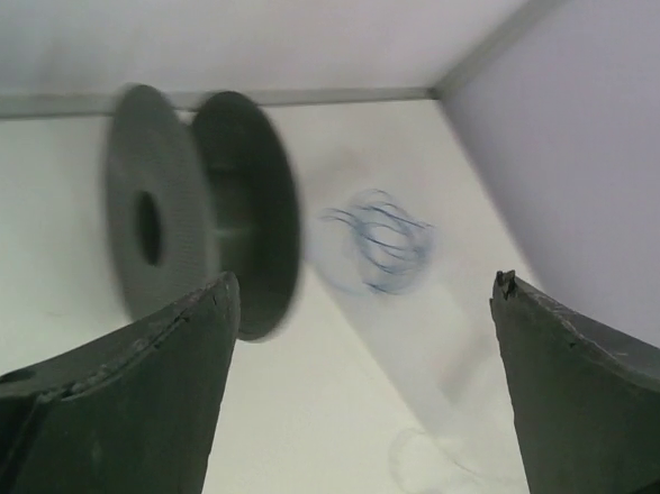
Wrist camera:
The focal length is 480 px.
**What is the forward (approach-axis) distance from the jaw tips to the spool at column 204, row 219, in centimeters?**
11.0 centimeters.

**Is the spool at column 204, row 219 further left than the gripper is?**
Yes.

